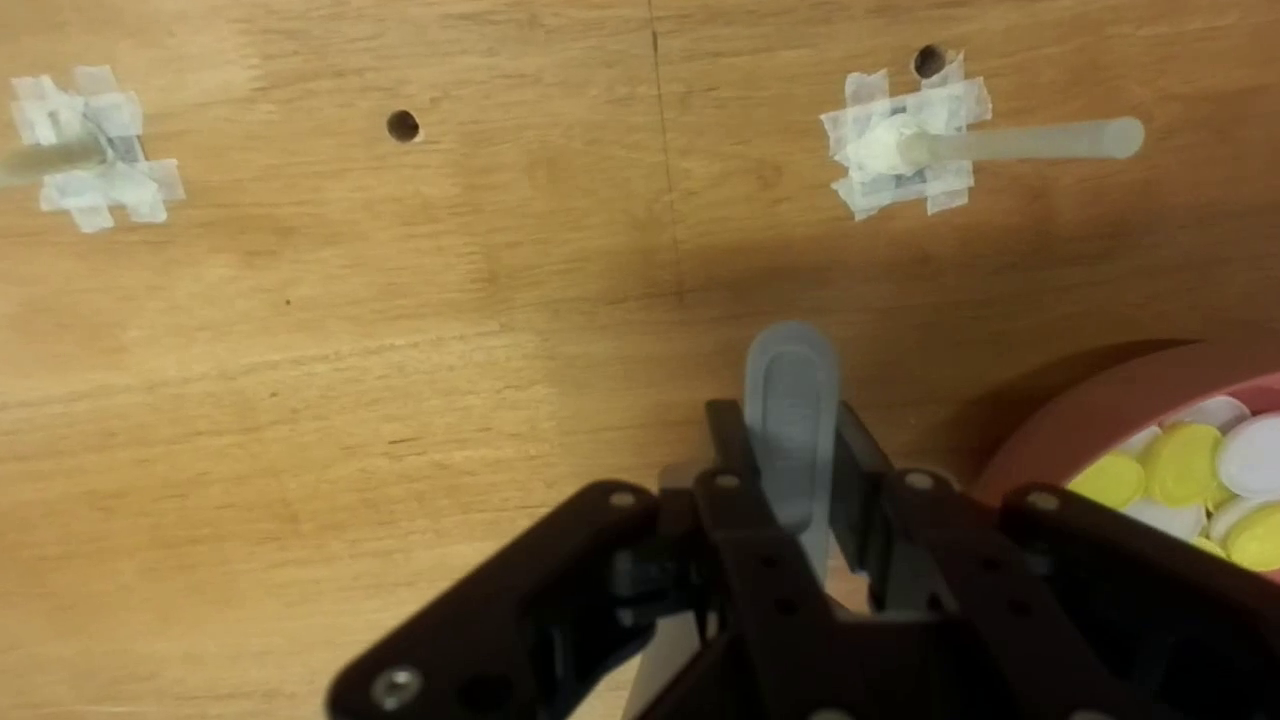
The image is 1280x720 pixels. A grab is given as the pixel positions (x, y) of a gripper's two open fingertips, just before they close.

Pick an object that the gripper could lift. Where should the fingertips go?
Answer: [[963, 129], [1074, 187]]

